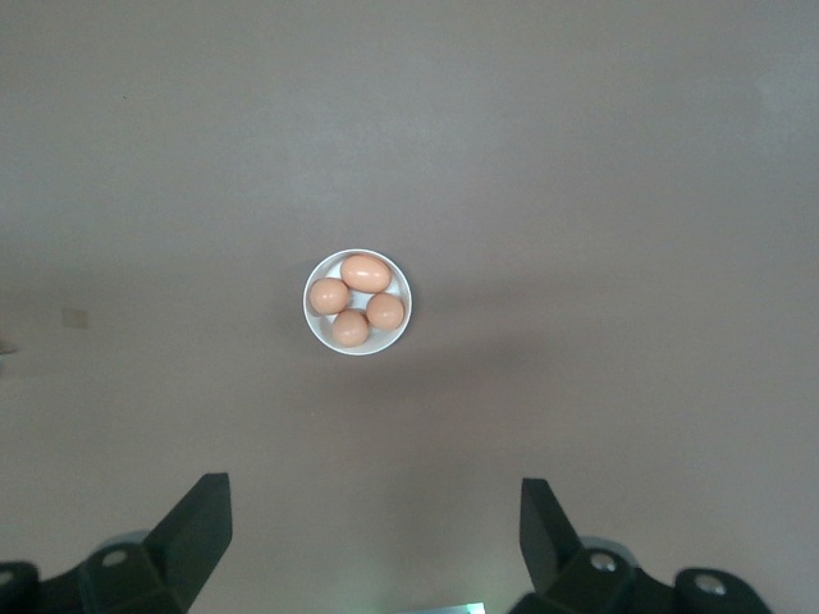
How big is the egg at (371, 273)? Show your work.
Physical size ≈ 5.4 cm
Opposite edges: (342, 273), (390, 273)
Apparent size = 390 - 342 = 48 px
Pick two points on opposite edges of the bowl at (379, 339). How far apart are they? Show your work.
Physical size ≈ 12.0 cm
Opposite edges: (303, 302), (411, 302)
Apparent size = 411 - 303 = 108 px
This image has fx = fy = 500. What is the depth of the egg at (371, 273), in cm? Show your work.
Depth = focal length · physical size / apparent size = 500 · 5.4 / 48 = 56.2 cm
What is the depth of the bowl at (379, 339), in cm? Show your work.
Depth = focal length · physical size / apparent size = 500 · 12.0 / 108 = 55.6 cm
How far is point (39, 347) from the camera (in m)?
0.591
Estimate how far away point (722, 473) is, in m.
0.657
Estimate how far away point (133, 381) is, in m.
0.604
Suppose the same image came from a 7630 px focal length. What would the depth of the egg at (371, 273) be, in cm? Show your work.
Depth = focal length · physical size / apparent size = 7630 · 5.4 / 48 = 858.4 cm
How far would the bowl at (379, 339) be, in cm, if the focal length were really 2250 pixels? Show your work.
Depth = focal length · physical size / apparent size = 2250 · 12.0 / 108 = 250.0 cm
